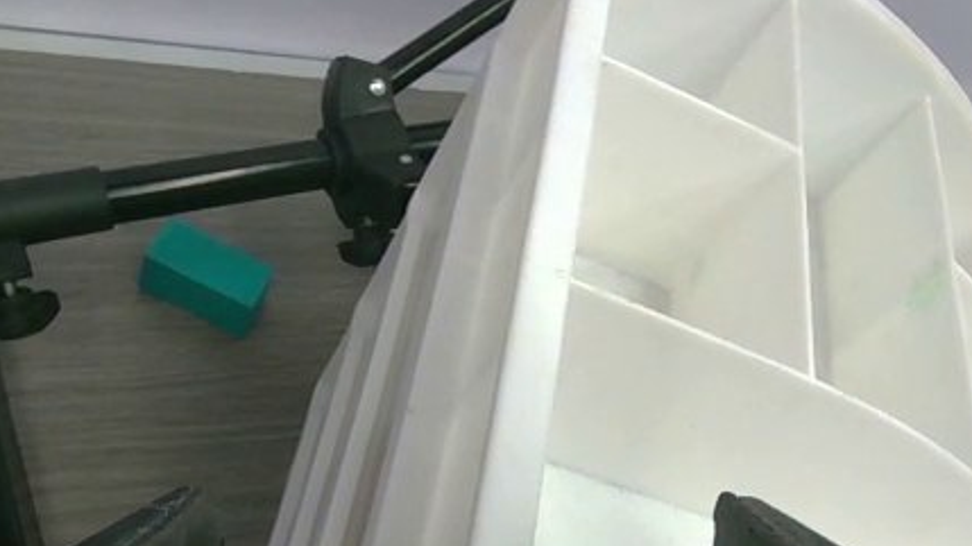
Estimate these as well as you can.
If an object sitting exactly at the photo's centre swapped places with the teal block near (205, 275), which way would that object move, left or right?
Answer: left
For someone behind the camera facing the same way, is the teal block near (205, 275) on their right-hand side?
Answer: no
